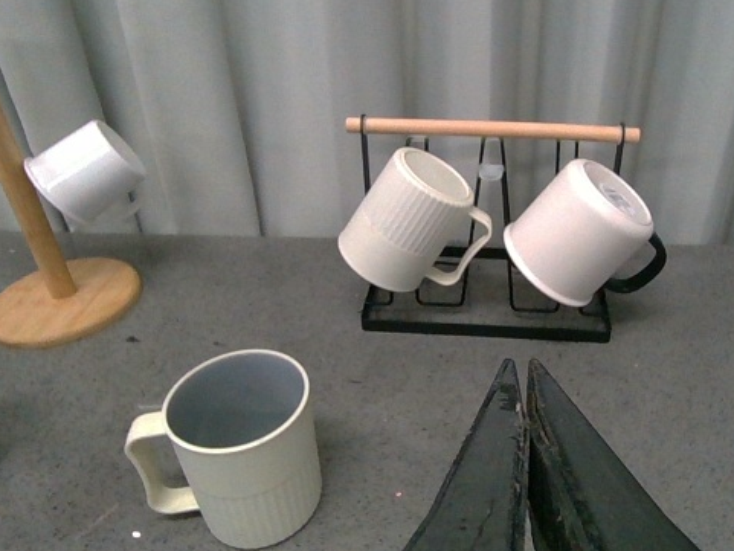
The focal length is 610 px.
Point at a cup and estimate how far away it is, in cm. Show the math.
Pixel: (235, 418)
Edge pixels: (209, 360), (232, 545)
Size in the image = √((232 - 209)² + (545 - 360)²) = 186 px
Actual size ≈ 11.2 cm
Depth = focal length · actual size / size in the image = 610 · 11.2 / 186 = 36.7 cm
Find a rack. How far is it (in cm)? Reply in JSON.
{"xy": [507, 309], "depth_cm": 58.4}
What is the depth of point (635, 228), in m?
0.456
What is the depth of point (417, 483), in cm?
41.6
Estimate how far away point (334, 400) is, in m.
0.482
